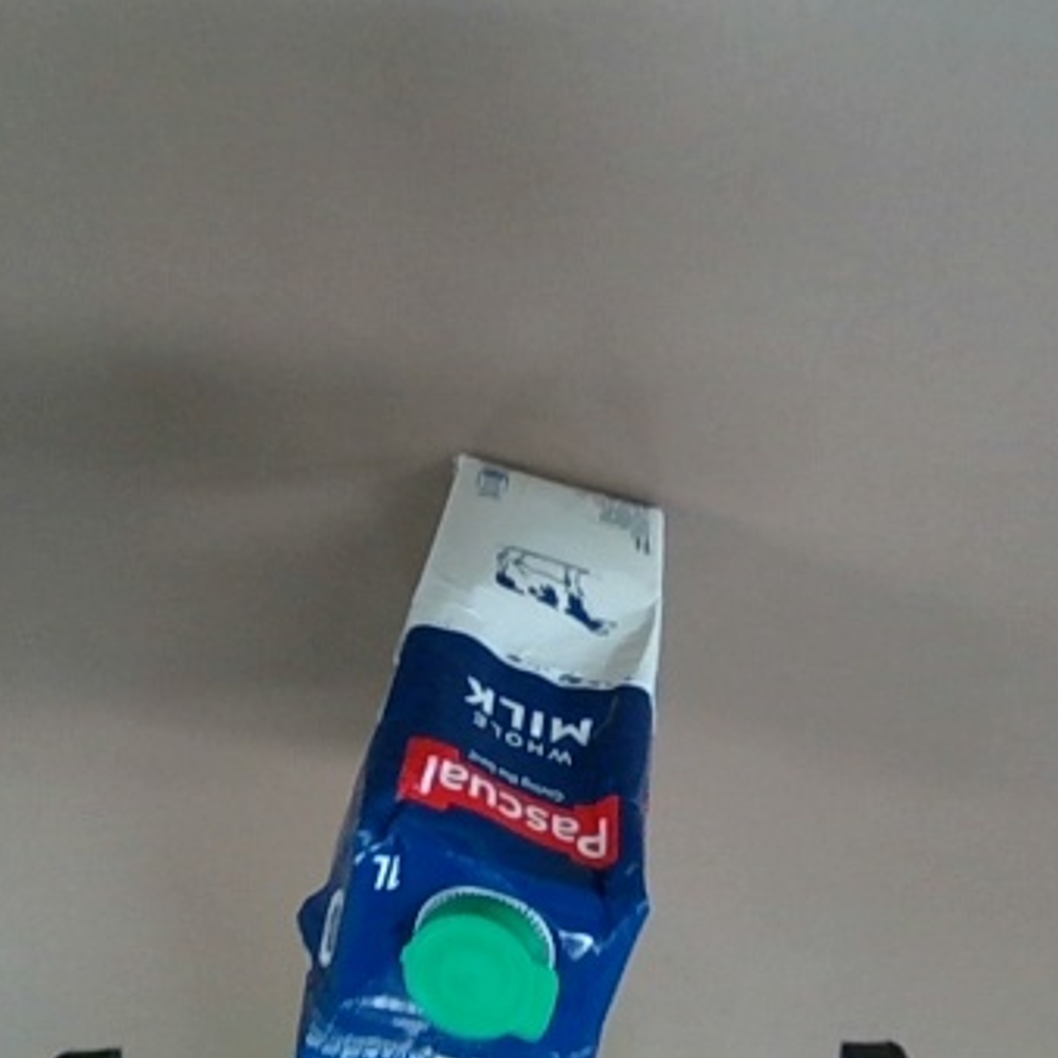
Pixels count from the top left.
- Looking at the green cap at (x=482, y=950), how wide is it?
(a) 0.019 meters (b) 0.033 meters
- b
